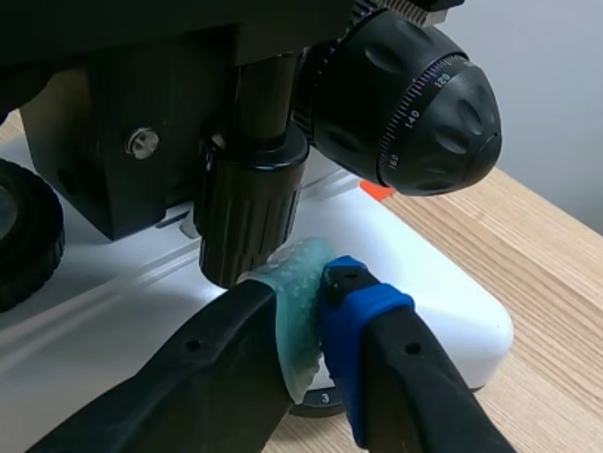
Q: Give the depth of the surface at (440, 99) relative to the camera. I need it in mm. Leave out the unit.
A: 169
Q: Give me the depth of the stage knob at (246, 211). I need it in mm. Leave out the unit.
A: 149
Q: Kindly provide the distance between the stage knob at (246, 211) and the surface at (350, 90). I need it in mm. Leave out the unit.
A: 55
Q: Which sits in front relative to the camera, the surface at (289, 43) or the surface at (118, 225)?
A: surface at (289, 43)
